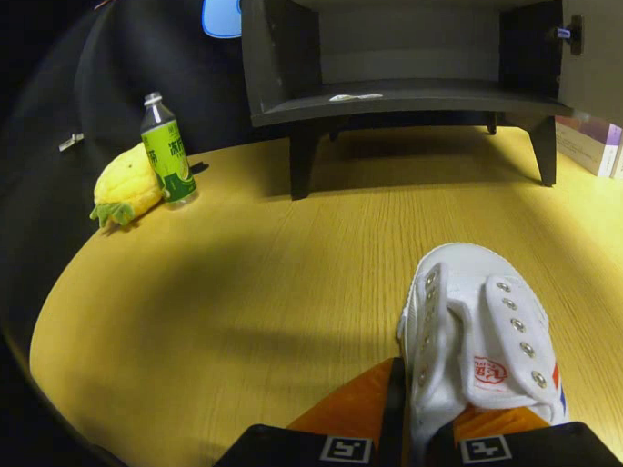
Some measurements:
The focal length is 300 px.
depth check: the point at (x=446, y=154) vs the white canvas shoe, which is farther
point at (x=446, y=154)
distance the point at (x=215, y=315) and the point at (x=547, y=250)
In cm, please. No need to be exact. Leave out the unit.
30
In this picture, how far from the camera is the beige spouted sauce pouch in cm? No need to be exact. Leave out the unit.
No beige spouted sauce pouch in this image.
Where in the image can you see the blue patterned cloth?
No blue patterned cloth visible.
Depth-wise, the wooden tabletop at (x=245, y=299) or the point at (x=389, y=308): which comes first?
point at (x=389, y=308)
